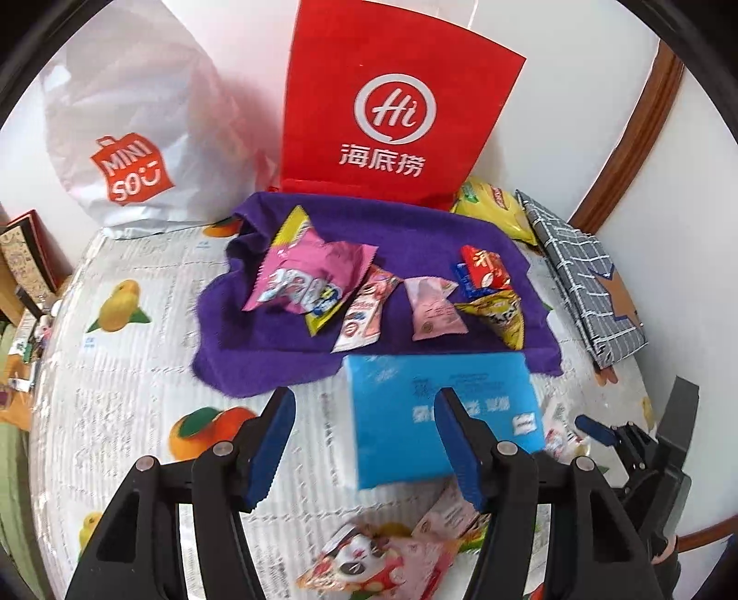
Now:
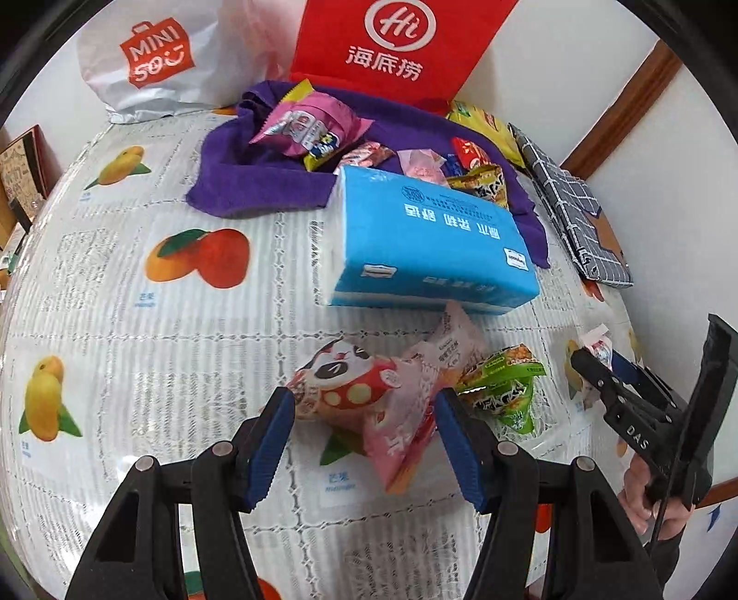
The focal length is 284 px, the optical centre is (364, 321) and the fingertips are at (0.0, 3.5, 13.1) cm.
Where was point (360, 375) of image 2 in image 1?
[375, 574]
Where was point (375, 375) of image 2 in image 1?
[386, 575]
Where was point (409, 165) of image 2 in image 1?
[418, 300]
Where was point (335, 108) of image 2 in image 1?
[332, 259]
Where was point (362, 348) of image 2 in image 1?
[378, 531]
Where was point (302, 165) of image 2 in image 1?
[304, 326]
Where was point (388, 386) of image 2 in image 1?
[396, 584]
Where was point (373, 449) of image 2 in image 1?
out of view
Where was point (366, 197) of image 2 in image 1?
[374, 404]
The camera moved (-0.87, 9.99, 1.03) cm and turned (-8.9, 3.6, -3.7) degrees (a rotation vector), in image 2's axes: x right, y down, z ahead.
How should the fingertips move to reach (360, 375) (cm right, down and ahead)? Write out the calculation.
Match in image 1: (375, 574)
Lens distortion: too large to triangulate
Depth ≈ 12.3 cm
Right of the camera = (x − centre x) × depth ÷ focal length = (360 − 364) × 12.3 ÷ 284 = -0.2 cm
Down from the camera = (y − centre y) × depth ÷ focal length = (375 − 321) × 12.3 ÷ 284 = 2.3 cm
Offset = (right, down, depth) − fingertips = (-0.2, 2.3, 12.3) − (0.0, 3.5, 13.1) = (-0.2, -1.2, -0.8) cm
Is that point where the fingertips would close? maybe
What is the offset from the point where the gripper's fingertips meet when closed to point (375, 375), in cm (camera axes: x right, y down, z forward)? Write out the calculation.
Match in image 1: (386, 575)
Lens distortion: too large to triangulate
Depth ≈ 12.3 cm
Right of the camera = (x − centre x) × depth ÷ focal length = (375 − 364) × 12.3 ÷ 284 = 0.5 cm
Down from the camera = (y − centre y) × depth ÷ focal length = (375 − 321) × 12.3 ÷ 284 = 2.3 cm
Offset = (right, down, depth) − fingertips = (0.5, 2.3, 12.3) − (0.0, 3.5, 13.1) = (0.5, -1.2, -0.8) cm
Is that point where the fingertips would close? maybe
